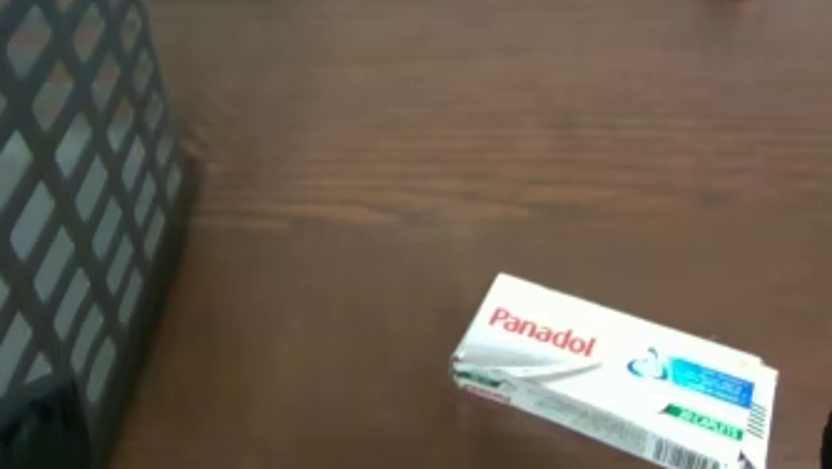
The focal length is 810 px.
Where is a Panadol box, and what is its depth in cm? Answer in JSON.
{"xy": [616, 377], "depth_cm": 33.5}
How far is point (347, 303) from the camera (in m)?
0.399
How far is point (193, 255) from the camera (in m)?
0.425
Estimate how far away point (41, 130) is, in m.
0.264
